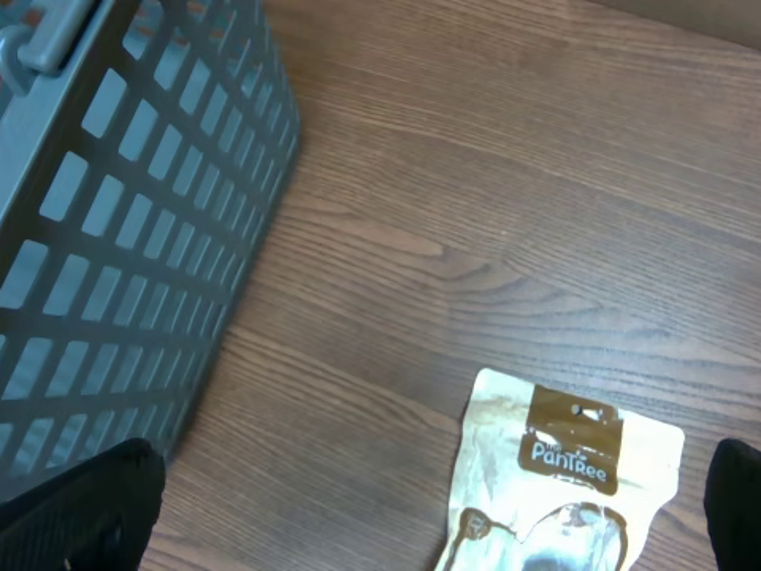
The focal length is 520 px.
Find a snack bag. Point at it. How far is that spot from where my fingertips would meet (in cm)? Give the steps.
Where the fingertips would meet: pixel (420, 469), depth ≈ 9.5 cm
Snack bag: pixel (569, 462), depth ≈ 36.3 cm
Ahead = object depth - fingertip depth = 36.3 - 9.5 = 26.8 cm
Right of the fingertips ≈ 10.3 cm
Down from the fingertips ≈ 9.0 cm
Distance = √(ahead² + right² + down²) = √(26.8² + 10.3² + 9.0²) = 30.1 cm
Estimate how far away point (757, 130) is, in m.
0.42
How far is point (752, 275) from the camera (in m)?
0.40
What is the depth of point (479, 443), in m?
0.37
